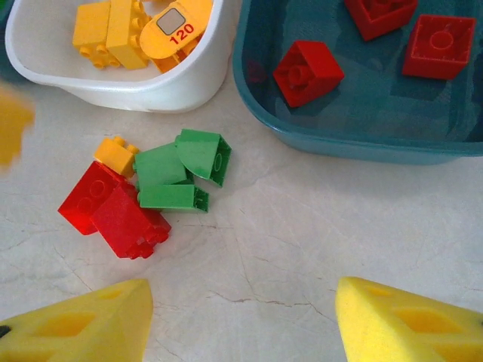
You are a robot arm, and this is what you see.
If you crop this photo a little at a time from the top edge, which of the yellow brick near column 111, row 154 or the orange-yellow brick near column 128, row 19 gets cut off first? the orange-yellow brick
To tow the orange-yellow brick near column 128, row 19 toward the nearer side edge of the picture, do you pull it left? yes
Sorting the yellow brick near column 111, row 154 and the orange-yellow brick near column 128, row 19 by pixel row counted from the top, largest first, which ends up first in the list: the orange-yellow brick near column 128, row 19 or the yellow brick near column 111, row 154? the yellow brick
